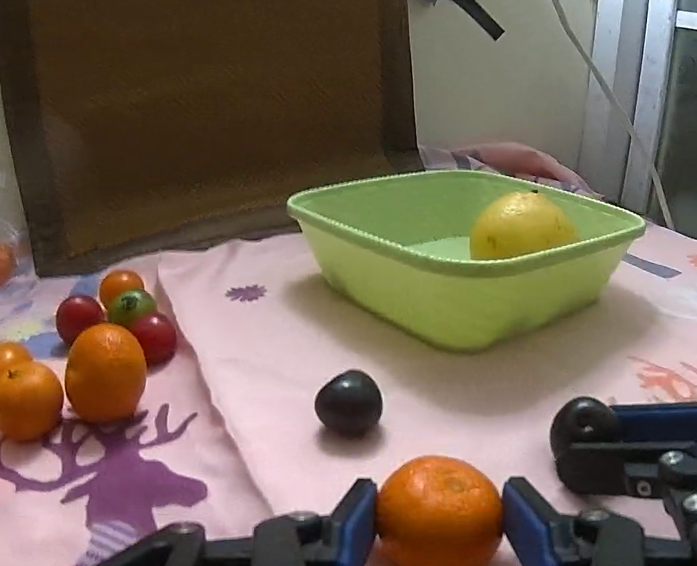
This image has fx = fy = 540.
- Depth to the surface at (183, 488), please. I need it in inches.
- 6.9 in
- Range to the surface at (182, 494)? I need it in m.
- 0.174 m
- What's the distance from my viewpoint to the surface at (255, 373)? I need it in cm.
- 24.4 cm
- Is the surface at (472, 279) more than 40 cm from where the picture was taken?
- no
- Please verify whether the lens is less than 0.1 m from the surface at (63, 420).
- no
